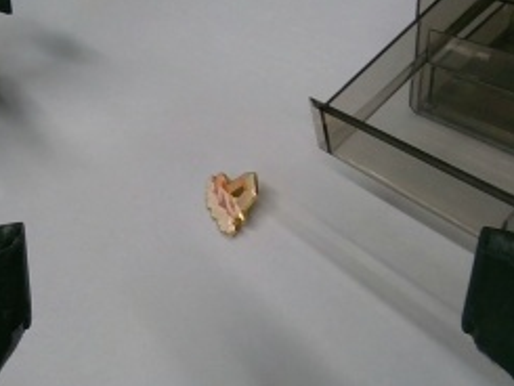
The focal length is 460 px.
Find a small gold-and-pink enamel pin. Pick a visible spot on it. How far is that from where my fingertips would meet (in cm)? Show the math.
Where the fingertips would meet: pixel (234, 229), depth ≈ 11.2 cm
Small gold-and-pink enamel pin: pixel (231, 196), depth ≈ 23.2 cm
Ahead = object depth - fingertip depth = 23.2 - 11.2 = 12.0 cm
Right of the fingertips ≈ 0.8 cm
Down from the fingertips ≈ -1.0 cm
Straight-line distance = √(ahead² + right² + down²) = √(12.0² + 0.8² + (-1.0)²) = 12.1 cm
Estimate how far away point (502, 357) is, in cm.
8.0
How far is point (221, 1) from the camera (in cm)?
36.8
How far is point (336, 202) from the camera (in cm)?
21.8
